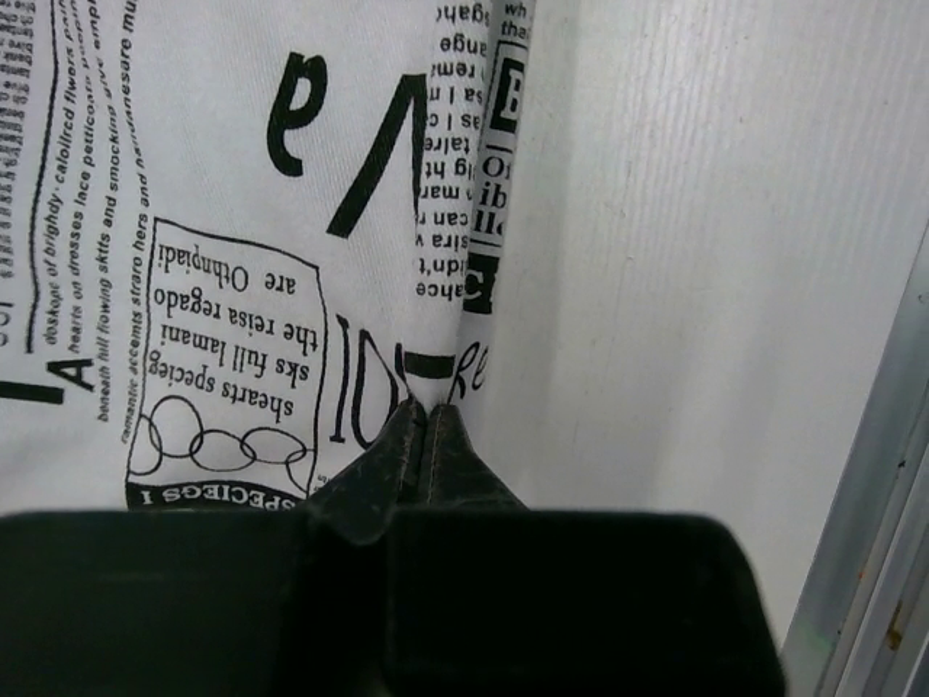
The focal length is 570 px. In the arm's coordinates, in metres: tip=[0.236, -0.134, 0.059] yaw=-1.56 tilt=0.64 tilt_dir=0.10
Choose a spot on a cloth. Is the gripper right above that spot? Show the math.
Cloth: at (218, 218)
Going straight down, the gripper lands at: (442, 390)
Gap right in the picture ≈ -0.071 m
Gap up in the picture ≈ 0.051 m
Picture right, in the arm's axes = (cos(yaw), sin(yaw)) = (cos(-1.56), sin(-1.56)) = (0.011, -1.000)
Picture up, in the arm's axes = (-sin(yaw), cos(yaw)) = (1.000, 0.011)
Move = gap right × picture right + gap up × picture up = -0.071 × (0.011, -1.000) + 0.051 × (1.000, 0.011) = (0.050, 0.072) m
New position = tip + move = (0.236, -0.134) + (0.050, 0.072) = (0.286, -0.062) m
Length of the move = √(0.050² + 0.072²) = 0.088 m
Lined up (within 0.02 m)? 0.088 ≥ 0.02, so no
